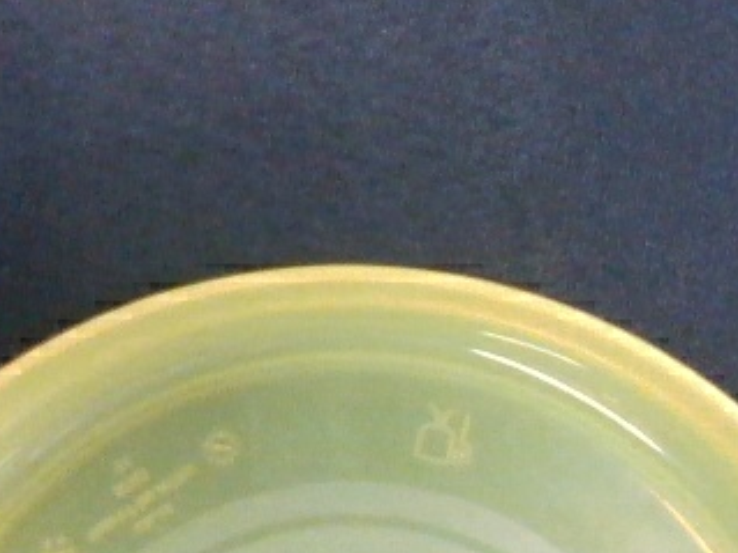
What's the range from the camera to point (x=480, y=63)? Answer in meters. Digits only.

0.23

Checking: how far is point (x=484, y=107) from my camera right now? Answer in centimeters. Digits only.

23

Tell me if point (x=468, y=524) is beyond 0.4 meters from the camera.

No.

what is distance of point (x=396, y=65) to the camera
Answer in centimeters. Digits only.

23

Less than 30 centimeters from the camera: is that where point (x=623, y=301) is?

Yes.

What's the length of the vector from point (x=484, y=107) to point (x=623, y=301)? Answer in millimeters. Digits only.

39

